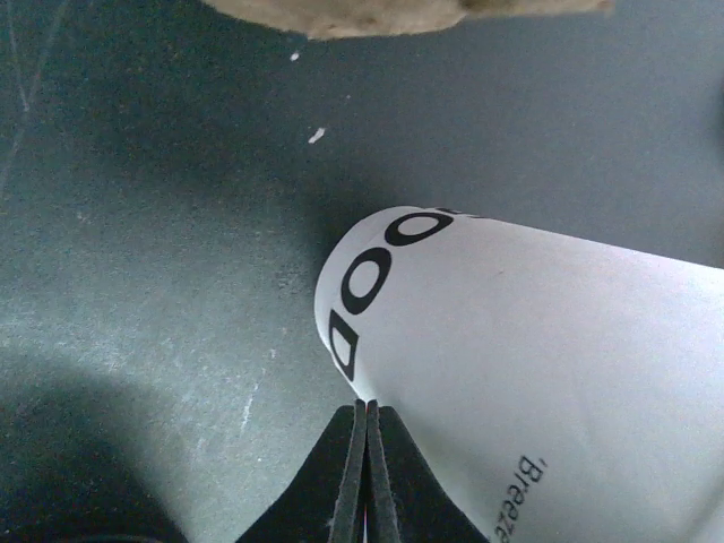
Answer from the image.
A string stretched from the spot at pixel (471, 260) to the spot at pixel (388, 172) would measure 5 centimetres.
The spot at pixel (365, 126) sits 13 centimetres from the camera.
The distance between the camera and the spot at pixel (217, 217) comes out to 12 centimetres.
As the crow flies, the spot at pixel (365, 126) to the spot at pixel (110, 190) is 7 centimetres.
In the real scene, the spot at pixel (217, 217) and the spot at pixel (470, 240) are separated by 6 centimetres, point to point.
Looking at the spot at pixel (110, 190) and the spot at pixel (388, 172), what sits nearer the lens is the spot at pixel (110, 190).
